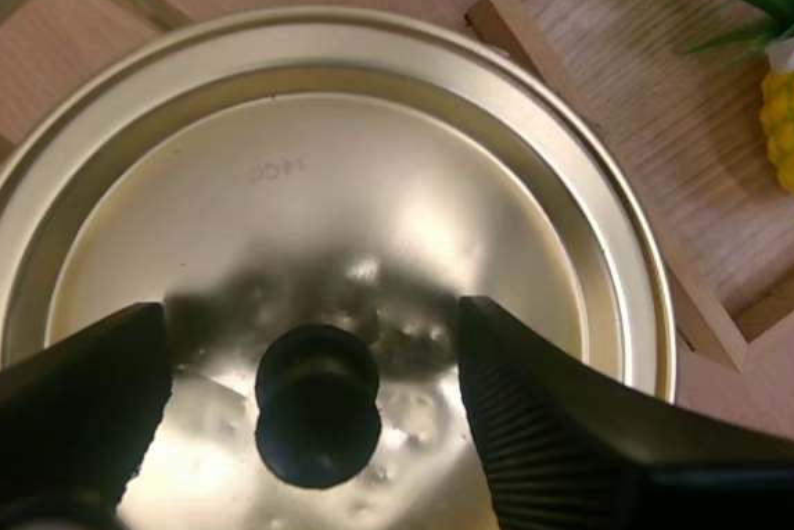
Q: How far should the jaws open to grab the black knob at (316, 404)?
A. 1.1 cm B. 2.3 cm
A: B
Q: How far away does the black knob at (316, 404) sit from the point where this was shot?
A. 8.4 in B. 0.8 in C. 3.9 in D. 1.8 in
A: C
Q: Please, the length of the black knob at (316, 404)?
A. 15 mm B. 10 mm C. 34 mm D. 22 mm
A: C
